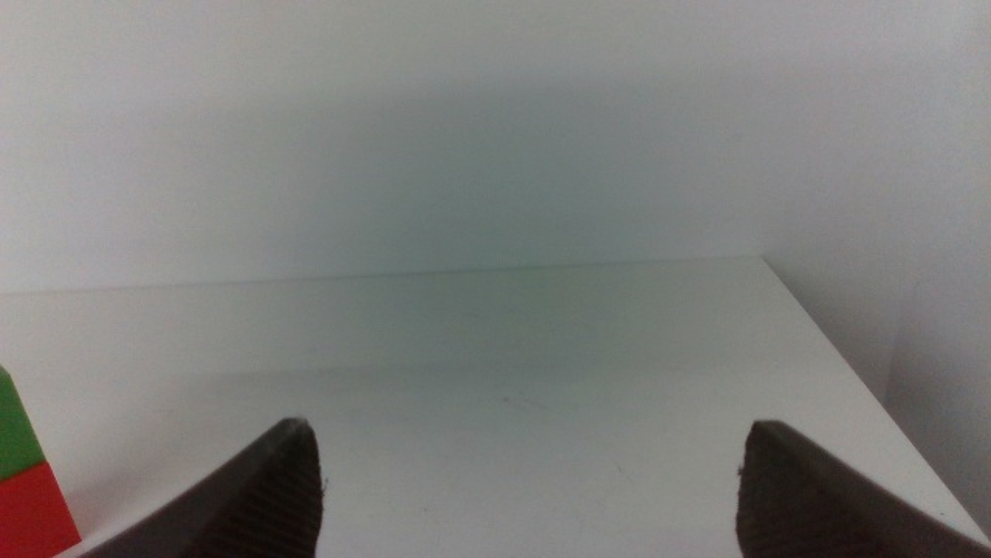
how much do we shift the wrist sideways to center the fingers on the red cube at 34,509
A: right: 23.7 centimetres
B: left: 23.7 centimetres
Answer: B
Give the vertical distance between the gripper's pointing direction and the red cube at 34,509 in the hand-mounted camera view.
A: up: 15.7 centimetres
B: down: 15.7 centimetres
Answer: B
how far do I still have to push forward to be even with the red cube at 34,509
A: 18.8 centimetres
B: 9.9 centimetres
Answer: A
